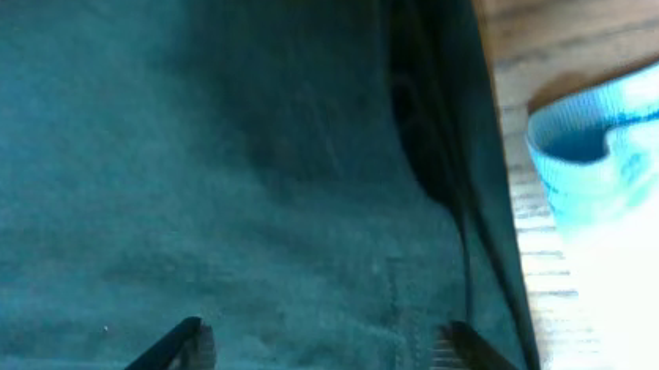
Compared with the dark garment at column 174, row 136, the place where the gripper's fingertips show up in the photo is lower.
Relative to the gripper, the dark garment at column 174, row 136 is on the left.
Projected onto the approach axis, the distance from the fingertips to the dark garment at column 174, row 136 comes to 4.5 cm.
